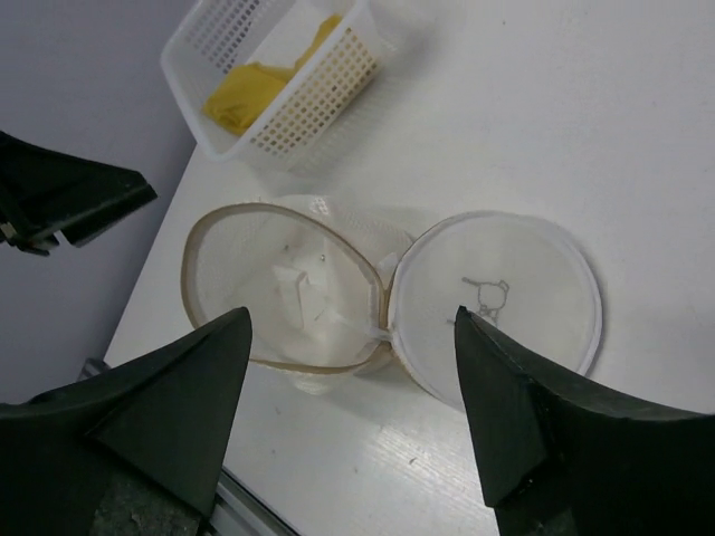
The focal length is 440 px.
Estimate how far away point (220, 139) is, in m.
0.542
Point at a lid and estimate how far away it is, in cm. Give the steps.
Pixel: (515, 268)
Edge pixels: (391, 333), (591, 273)
Size in pixels = √((591 - 391)² + (333 - 273)²) = 209 px
Physical size ≈ 16.2 cm
Distance = focal length · physical size / size in pixels = 440 · 16.2 / 209 = 34.1 cm
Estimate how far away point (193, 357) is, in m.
0.103
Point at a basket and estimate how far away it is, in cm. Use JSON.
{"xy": [225, 34], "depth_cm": 69.7}
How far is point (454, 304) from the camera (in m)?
0.367
